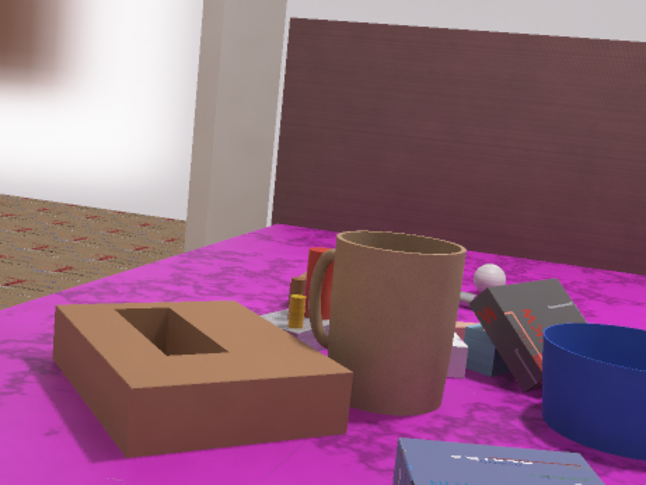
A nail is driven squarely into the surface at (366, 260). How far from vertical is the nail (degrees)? 90
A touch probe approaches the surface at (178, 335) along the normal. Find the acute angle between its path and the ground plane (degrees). 0
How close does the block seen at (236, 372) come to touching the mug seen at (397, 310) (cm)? 2.4
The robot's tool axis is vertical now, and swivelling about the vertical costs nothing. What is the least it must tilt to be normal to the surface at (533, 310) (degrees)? 43
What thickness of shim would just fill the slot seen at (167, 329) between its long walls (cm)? 4.5
